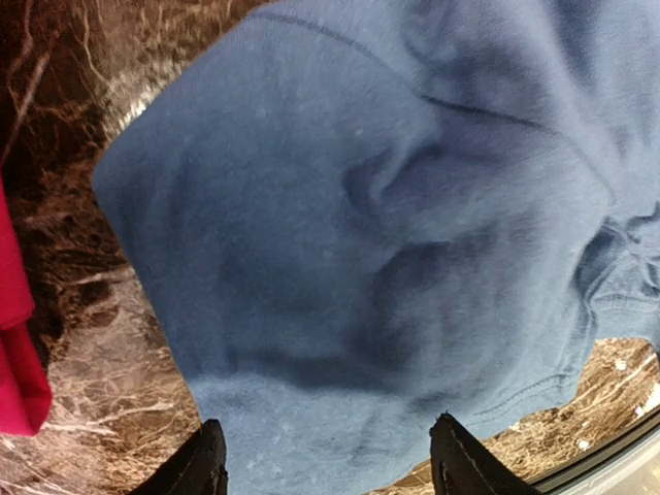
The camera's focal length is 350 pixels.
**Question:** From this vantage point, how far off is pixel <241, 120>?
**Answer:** It's about 84 mm away.

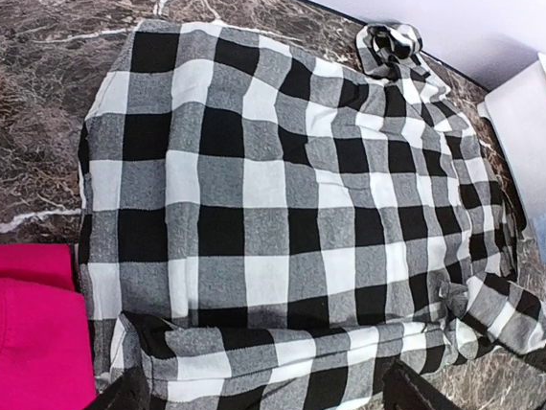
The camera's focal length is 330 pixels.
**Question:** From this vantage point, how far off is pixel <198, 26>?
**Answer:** It's about 259 mm away.

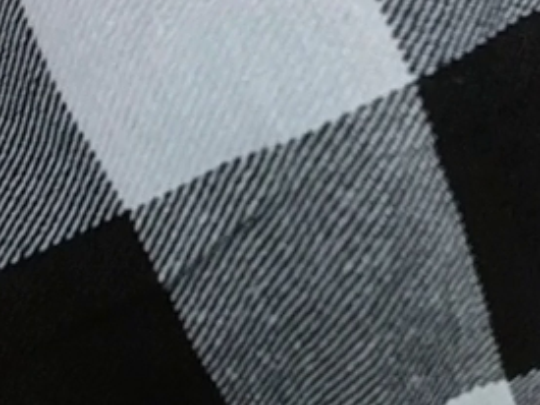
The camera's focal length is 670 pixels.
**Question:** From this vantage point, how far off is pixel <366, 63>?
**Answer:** It's about 76 mm away.

